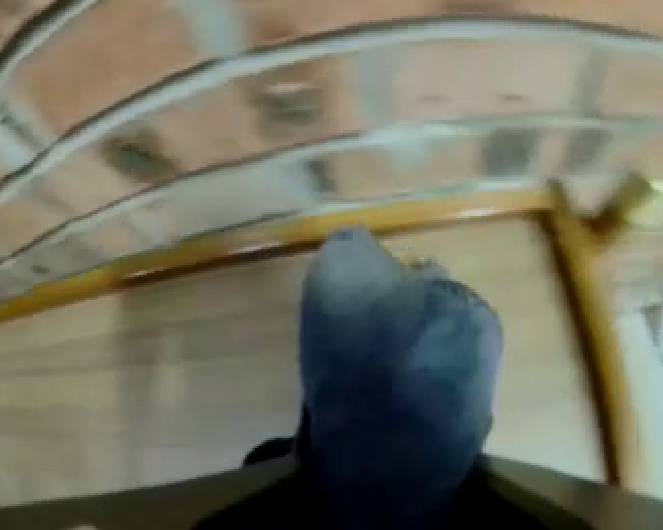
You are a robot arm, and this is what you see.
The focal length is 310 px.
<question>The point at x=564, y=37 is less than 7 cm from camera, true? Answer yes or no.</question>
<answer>No.</answer>
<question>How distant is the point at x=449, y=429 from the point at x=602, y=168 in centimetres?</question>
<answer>Approximately 22.6 cm.</answer>
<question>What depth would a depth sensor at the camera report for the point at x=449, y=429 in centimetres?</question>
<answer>About 6.4 cm.</answer>
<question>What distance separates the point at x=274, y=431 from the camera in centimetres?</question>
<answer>Roughly 10.4 cm.</answer>
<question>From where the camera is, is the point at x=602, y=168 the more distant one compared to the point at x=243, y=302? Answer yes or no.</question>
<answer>Yes.</answer>
